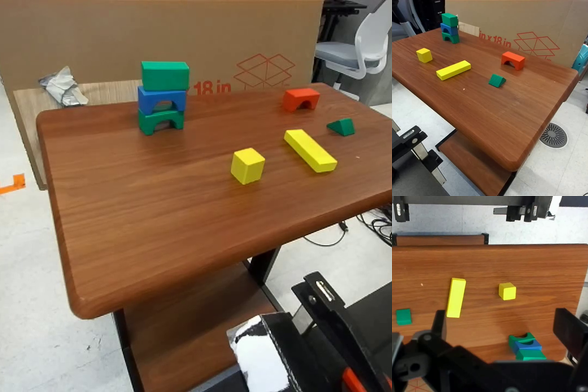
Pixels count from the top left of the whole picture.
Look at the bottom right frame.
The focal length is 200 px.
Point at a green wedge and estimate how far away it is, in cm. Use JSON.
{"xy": [531, 355], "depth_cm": 45.5}
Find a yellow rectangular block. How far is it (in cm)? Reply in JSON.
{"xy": [456, 297], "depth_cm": 43.9}
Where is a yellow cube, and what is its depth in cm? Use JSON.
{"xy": [508, 291], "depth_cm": 42.7}
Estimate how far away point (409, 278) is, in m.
0.42
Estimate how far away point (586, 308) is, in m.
1.40
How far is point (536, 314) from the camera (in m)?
0.51
